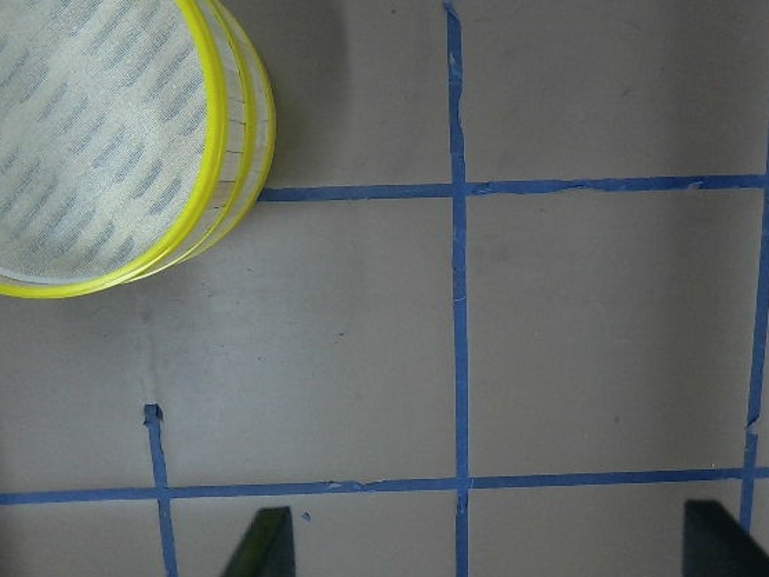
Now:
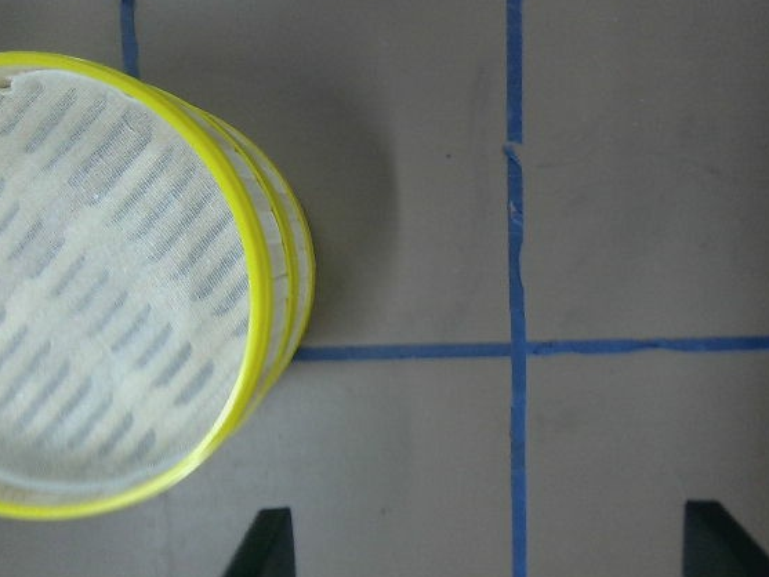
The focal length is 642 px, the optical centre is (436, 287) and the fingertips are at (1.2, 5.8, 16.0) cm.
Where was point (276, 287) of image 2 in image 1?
[232, 108]
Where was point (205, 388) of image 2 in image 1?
[174, 199]
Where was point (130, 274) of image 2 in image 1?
[107, 97]
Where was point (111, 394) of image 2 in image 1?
[93, 205]
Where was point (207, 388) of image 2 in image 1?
[177, 199]
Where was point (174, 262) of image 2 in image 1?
[145, 87]
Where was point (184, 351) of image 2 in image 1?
[155, 166]
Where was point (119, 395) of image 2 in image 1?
[101, 206]
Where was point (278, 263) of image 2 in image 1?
[234, 88]
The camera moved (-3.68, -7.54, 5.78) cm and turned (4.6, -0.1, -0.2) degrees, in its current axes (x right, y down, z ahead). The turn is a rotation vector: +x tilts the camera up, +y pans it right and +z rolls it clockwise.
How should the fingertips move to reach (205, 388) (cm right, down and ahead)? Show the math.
In image 1: (174, 199)
Lens distortion: small
Corrected for the turn = (174, 199) rotated by (-4.6, 0.1, 0.2) degrees = (178, 250)
Disparity in y = 250 - 388 = -138 px
Pixels from centre = 250 - 287 = -37 px
Depth = (focal length * move down - pixels from centre * move ahead) / disparity = (642 * (-7.54) - (-37) * 5.78) / (-138) = (-4840.68 - (-213.86)) / (-138) = -4626.82 / (-138) = 33.5 cm
Right of the camera = (x - centre x) * depth / focal length = (205 - 436) * 33.5 / 642 = -12.1 cm
Down from the camera = (y - centre y) * depth / focal length = (388 - 287) * 33.5 / 642 = 5.3 cm
Offset = (right, down, depth) - fingertips = (-12.1, 5.3, 33.5) - (1.2, 5.8, 16.0) = (-13.3, -0.5, 17.5) cm
Between the fingers? no
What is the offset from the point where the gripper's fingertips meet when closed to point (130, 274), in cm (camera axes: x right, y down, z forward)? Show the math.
In image 1: (107, 97)
Lens distortion: small
Corrected for the turn = (107, 97) rotated by (-4.6, 0.1, 0.2) degrees = (116, 151)
Disparity in y = 151 - 274 = -123 px
Pixels from centre = 151 - 287 = -136 px
Depth = (focal length * move down - pixels from centre * move ahead) / disparity = (642 * (-7.54) - (-136) * 5.78) / (-123) = (-4840.68 - (-786.08)) / (-123) = -4054.6 / (-123) = 33.0 cm
Right of the camera = (x - centre x) * depth / focal length = (130 - 436) * 33.0 / 642 = -15.7 cm
Down from the camera = (y - centre y) * depth / focal length = (274 - 287) * 33.0 / 642 = -0.7 cm
Offset = (right, down, depth) - fingertips = (-15.7, -0.7, 33.0) - (1.2, 5.8, 16.0) = (-16.9, -6.5, 17.0) cm
Between the fingers? no
